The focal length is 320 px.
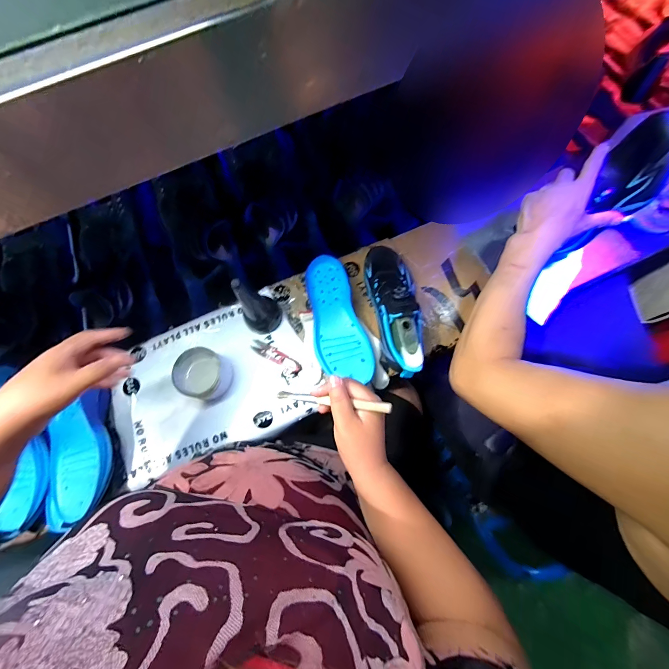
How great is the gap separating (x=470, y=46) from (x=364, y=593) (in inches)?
38.00

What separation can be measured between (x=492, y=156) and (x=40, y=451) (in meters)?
1.095

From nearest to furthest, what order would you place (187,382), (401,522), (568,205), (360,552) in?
(360,552)
(401,522)
(568,205)
(187,382)

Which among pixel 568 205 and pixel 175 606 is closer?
pixel 175 606

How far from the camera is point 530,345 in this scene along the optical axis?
2.146 ft

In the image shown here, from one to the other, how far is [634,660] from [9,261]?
2.021 m

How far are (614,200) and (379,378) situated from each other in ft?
1.393

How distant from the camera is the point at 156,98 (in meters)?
0.554

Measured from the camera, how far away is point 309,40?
69.4 centimetres

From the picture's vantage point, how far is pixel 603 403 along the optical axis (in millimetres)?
302

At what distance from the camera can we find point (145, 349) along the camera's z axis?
0.592 metres

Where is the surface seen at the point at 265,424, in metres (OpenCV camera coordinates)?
(-0.117, 0.153, 0.542)

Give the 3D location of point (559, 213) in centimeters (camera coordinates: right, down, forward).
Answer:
(31.5, -17.0, 45.8)

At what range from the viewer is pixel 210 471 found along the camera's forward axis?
0.389 meters

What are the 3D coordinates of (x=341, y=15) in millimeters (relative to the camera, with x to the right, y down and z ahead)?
(15, -670, 676)

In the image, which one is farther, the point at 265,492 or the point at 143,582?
the point at 265,492

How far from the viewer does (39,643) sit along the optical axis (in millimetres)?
156

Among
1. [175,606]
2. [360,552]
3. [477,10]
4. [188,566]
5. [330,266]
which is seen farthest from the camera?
[477,10]

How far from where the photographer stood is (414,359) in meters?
0.477

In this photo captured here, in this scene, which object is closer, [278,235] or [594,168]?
[594,168]

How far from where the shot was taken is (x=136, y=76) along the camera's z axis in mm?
505

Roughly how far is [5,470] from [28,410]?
0.214 ft

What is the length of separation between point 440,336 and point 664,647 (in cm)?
125.4
